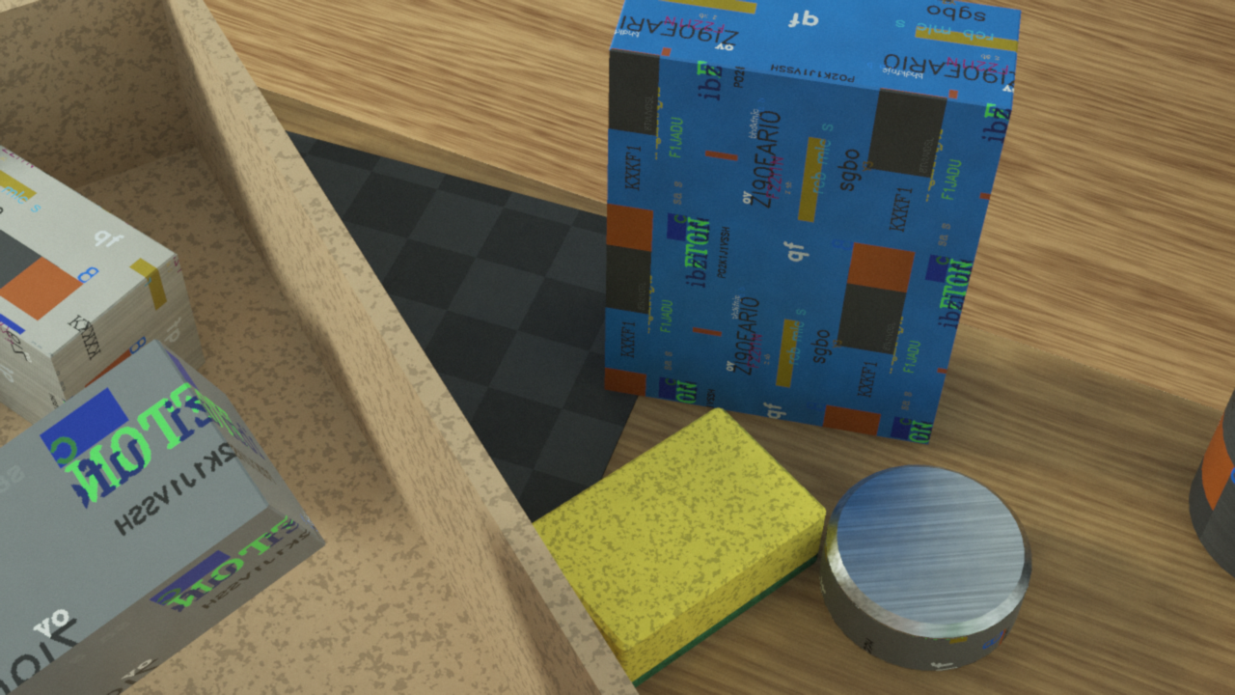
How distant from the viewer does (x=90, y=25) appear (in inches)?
32.85

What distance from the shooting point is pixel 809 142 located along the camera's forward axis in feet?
2.232

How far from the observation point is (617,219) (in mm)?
735

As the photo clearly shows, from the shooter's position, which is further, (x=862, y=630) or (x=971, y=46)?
(x=862, y=630)

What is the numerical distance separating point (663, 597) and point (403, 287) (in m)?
0.234

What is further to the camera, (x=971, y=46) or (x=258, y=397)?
(x=258, y=397)

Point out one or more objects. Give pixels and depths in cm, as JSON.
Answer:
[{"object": "box", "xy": [800, 202], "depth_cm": 70.6}]

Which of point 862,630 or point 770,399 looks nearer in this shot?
point 862,630

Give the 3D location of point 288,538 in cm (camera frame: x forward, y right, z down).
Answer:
(59.3, -10.9, 6.3)

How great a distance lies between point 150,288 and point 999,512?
372 millimetres

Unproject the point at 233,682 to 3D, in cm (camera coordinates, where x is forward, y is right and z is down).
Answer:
(72.2, -15.5, 13.6)

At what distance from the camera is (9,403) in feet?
2.639

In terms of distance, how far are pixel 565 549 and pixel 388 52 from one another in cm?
136.9

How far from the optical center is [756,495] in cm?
74.1

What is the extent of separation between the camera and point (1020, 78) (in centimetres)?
199.3

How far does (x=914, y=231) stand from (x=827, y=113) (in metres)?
0.068

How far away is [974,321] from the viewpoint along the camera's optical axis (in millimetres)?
1765

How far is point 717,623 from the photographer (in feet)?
2.428
